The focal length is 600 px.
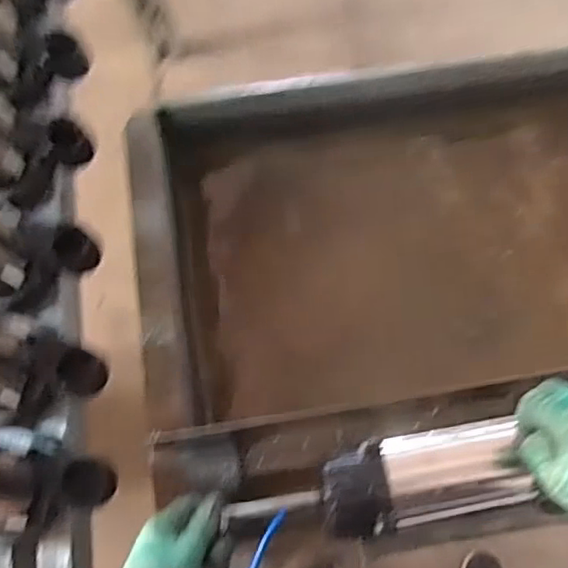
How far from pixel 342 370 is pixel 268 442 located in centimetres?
26.1

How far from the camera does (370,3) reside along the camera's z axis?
1.98 m

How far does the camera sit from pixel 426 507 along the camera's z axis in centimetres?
50.9

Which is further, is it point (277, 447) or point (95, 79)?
point (95, 79)

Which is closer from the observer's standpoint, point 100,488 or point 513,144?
point 100,488

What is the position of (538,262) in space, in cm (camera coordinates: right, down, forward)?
(37.6, -2.7, 85.5)

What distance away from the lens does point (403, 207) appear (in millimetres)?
894

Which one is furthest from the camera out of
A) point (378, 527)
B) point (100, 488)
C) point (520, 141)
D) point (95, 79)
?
point (95, 79)

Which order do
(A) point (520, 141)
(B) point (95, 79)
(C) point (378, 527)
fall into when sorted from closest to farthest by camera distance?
1. (C) point (378, 527)
2. (A) point (520, 141)
3. (B) point (95, 79)

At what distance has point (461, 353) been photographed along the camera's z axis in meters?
0.85

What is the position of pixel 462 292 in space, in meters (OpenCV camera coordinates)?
(0.268, 0.018, 0.867)

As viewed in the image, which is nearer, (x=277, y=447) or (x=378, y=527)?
(x=378, y=527)

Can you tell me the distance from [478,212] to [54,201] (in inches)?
22.17

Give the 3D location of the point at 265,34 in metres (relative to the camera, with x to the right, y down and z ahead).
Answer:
(-0.038, -0.709, 1.919)

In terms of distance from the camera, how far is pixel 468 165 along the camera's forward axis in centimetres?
86.4

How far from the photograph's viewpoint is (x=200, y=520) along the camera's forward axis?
51.7 centimetres

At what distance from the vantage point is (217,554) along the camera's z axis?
506mm

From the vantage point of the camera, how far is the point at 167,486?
62.4 centimetres

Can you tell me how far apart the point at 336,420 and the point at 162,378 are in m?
0.20

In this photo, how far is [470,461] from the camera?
504mm

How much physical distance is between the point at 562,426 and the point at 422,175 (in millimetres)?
520

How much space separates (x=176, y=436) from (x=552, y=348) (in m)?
0.55

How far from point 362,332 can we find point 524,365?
0.24 metres
